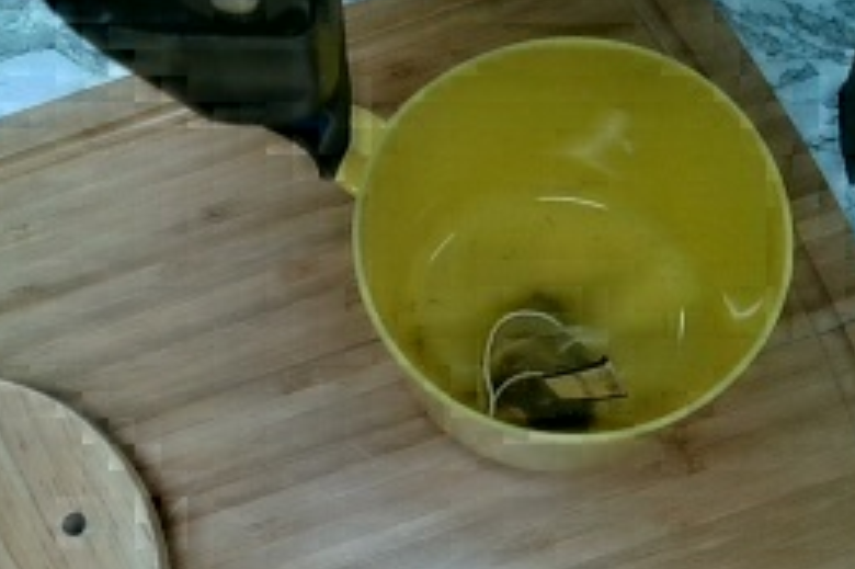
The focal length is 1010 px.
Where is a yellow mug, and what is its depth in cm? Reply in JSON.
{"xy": [567, 179], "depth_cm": 31.3}
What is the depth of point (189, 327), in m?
0.336
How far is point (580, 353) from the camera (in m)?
0.314
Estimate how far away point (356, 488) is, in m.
0.317
